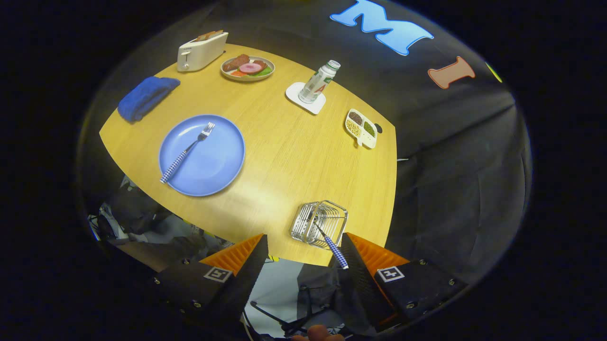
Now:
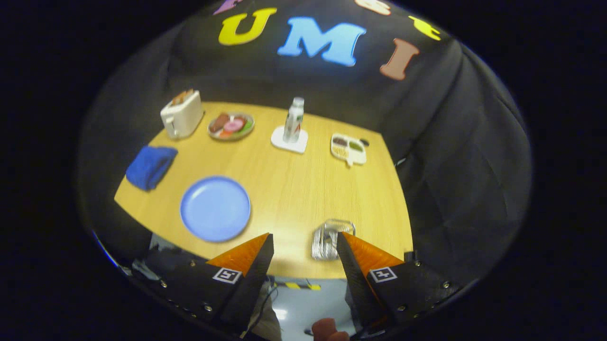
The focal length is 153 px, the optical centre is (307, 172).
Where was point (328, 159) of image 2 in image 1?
[338, 131]
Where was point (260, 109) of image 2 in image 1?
[284, 60]
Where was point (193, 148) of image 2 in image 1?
[197, 81]
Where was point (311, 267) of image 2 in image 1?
[285, 245]
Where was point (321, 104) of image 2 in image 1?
[351, 77]
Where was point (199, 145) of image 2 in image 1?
[205, 80]
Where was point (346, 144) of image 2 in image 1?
[361, 122]
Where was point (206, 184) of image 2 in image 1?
[199, 121]
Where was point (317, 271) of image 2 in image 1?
[290, 251]
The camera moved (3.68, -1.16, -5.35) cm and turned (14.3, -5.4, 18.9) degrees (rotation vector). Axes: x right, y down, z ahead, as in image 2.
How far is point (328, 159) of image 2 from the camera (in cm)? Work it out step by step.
Same point in image 1: (338, 131)
Lens distortion: too large to triangulate
Depth by eye ≈ 54.1 cm
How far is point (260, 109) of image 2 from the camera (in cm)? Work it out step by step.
Same point in image 1: (284, 60)
Lens distortion: too large to triangulate
Depth by eye ≈ 67.2 cm
